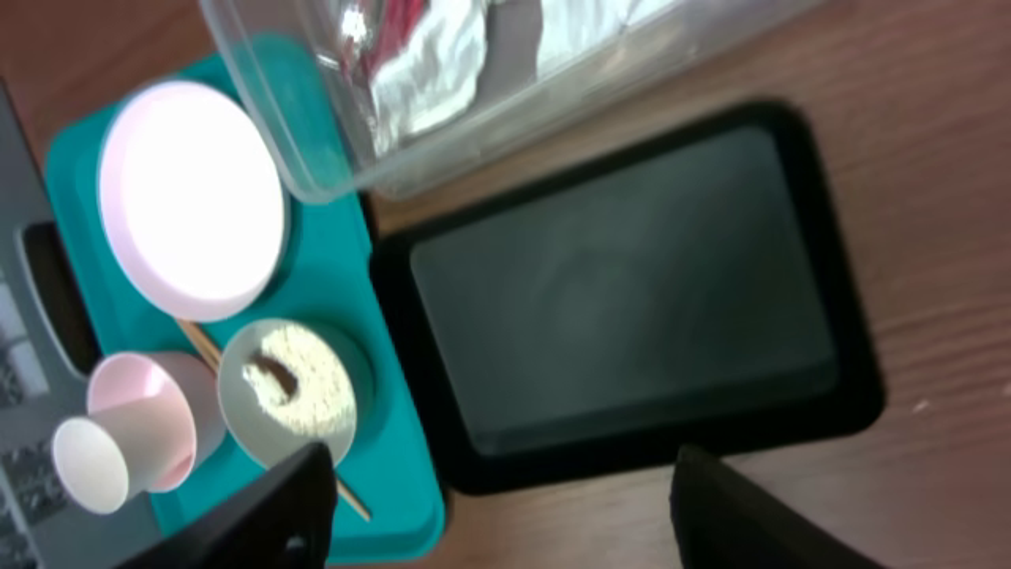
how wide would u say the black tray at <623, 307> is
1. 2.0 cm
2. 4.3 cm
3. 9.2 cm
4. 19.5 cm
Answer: 4.
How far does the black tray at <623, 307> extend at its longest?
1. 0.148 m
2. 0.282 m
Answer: 2.
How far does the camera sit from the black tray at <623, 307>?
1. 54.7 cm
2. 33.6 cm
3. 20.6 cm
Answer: 2.
